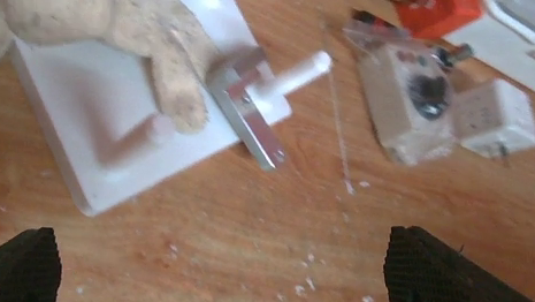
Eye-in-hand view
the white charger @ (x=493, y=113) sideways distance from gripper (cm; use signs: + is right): +26
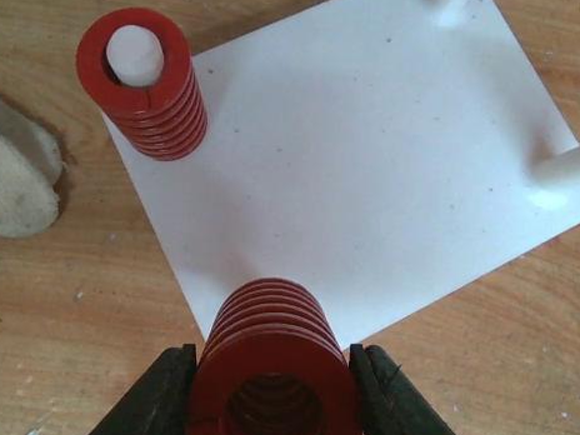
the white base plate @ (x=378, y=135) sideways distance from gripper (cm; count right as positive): +4
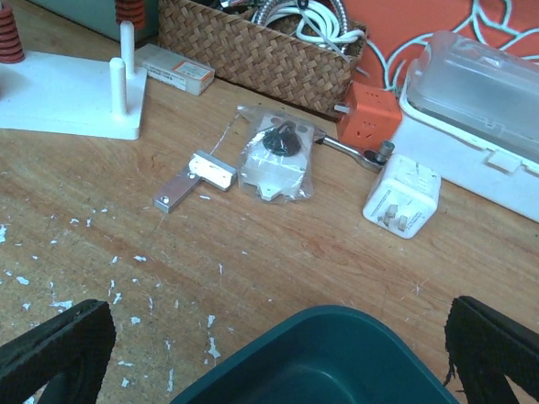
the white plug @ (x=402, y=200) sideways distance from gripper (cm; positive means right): +11
